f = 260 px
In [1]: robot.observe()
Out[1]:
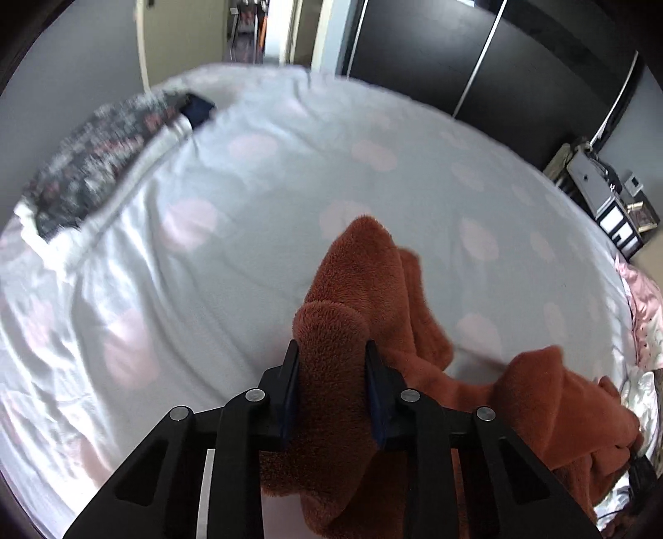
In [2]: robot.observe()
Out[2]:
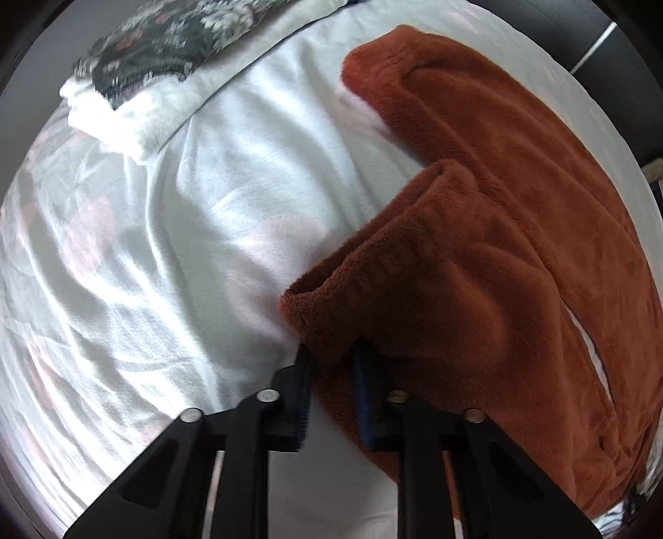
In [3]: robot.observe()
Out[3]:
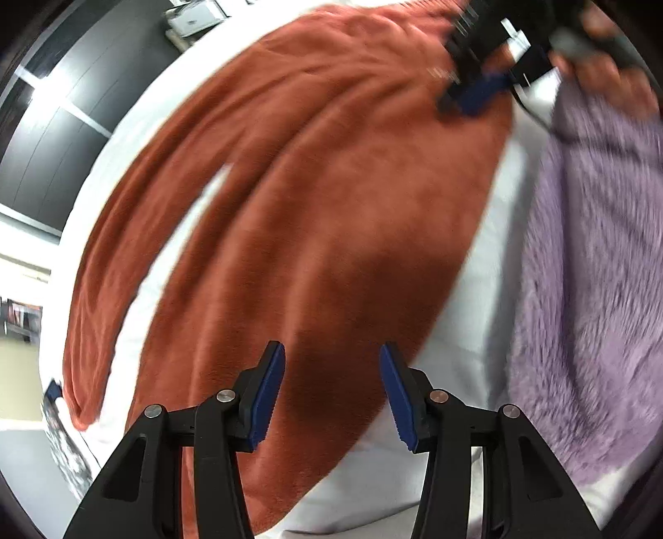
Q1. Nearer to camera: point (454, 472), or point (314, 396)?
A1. Point (454, 472).

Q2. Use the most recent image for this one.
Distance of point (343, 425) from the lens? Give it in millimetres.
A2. About 124 millimetres.

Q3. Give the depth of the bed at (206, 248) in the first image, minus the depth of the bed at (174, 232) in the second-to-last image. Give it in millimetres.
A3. 114 millimetres.

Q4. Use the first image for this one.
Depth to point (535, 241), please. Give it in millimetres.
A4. About 322 millimetres.

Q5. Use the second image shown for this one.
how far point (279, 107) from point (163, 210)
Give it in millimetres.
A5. About 102 millimetres.

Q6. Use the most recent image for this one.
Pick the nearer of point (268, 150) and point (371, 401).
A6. Point (371, 401).

